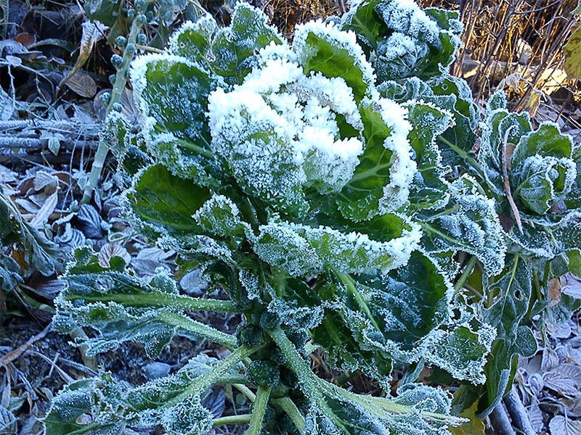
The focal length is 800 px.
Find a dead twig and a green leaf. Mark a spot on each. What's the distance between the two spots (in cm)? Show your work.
Dead twig: at (506, 177), depth ≈ 97.9 cm
Green leaf: at (128, 308), depth ≈ 74.4 cm
Difference across the image ≈ 43.5 cm
Depth difference = 97.9 - 74.4 = 23.5 cm
Total distance = √(difference across the image² + depth difference²) = √(43.5² + 23.5²) = 49.4 cm
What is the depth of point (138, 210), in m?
0.66
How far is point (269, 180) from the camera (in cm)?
61.2
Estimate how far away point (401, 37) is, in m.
0.85
